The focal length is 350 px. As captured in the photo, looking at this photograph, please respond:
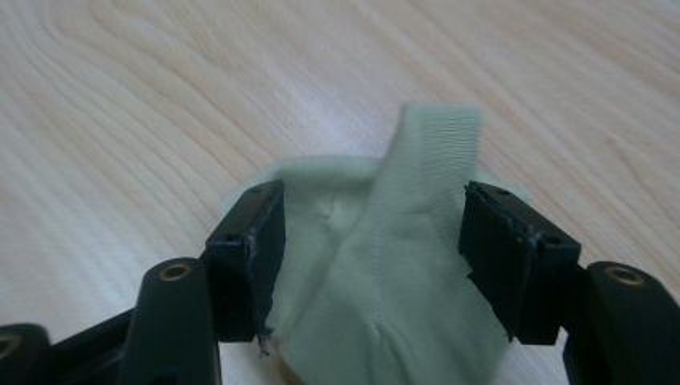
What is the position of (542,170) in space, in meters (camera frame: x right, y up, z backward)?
(0.077, 0.009, -0.131)

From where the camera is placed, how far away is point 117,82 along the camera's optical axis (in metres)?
0.139

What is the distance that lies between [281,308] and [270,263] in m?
0.017

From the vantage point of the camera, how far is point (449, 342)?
8.9 centimetres

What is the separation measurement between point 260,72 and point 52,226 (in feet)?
0.304

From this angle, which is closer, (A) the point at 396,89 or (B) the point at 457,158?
(B) the point at 457,158

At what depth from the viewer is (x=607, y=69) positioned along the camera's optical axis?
15.0 centimetres

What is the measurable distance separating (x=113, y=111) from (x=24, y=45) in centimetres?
5.3

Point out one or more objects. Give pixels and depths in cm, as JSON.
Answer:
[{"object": "bunched pale green knit sock", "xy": [377, 271], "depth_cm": 9.4}]

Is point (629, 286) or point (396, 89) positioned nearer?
point (629, 286)

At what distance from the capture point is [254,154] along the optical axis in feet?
0.424

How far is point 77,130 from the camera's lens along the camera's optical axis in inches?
5.12

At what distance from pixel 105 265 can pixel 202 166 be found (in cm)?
4.5

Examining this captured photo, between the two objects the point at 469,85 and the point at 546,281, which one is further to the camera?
the point at 469,85

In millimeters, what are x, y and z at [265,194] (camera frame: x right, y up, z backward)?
(-19, 0, -88)

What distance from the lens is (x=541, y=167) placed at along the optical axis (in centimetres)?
13.1

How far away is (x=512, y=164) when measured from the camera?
0.431ft

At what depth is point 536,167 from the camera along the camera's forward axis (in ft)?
0.430
